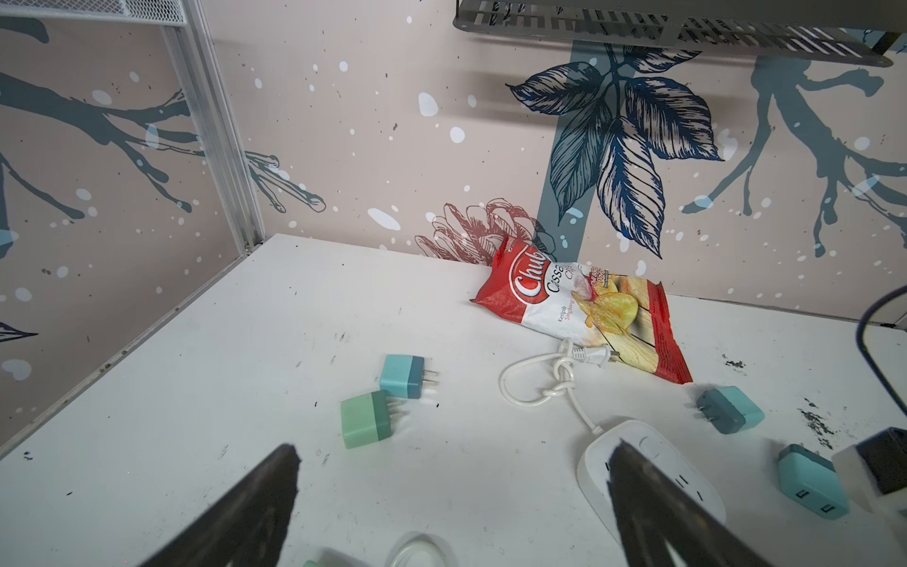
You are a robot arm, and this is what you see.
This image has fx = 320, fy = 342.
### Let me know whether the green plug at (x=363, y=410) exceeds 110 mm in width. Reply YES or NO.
NO

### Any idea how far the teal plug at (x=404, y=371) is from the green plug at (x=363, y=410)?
about 5.9 cm

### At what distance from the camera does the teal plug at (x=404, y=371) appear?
about 36.1 cm

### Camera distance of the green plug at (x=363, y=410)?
about 32.2 cm

